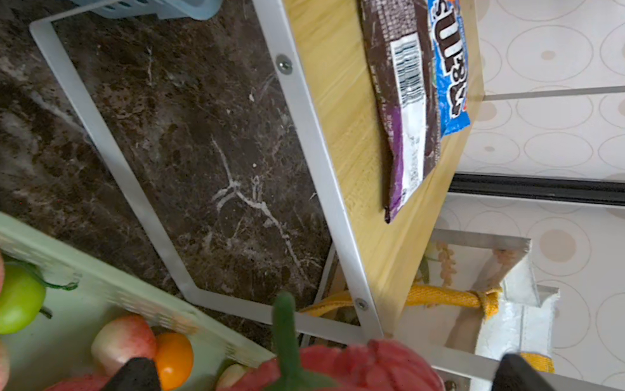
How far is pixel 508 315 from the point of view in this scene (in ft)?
1.543

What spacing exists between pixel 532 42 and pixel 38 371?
608 mm

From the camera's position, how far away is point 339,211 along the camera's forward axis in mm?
196

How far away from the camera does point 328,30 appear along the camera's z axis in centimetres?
17.3

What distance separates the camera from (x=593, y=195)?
2.490 feet

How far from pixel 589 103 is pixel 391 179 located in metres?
0.549

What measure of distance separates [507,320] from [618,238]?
1.374ft

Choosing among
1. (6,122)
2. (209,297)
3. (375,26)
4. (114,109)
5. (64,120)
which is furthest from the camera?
(209,297)

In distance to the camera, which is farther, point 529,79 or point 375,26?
point 529,79

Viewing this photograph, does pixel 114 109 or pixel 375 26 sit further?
pixel 114 109

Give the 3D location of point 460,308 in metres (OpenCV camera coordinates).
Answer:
(0.120, 0.083, 0.356)

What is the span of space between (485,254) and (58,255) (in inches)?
13.49

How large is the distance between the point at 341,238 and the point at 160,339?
6.31 inches

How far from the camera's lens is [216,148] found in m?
0.344

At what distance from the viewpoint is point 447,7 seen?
25.2 cm

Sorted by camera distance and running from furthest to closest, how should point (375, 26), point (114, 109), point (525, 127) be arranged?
point (525, 127) → point (114, 109) → point (375, 26)

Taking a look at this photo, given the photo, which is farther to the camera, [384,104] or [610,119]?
[610,119]

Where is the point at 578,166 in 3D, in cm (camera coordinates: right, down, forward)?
(47.5, -5.1, 74.6)

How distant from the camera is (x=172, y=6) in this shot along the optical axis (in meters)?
0.204

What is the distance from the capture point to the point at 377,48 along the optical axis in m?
0.193

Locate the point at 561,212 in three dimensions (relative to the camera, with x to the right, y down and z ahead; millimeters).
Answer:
(468, 27, 798)

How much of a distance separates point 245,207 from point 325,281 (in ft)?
0.503

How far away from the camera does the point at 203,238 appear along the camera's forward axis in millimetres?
342
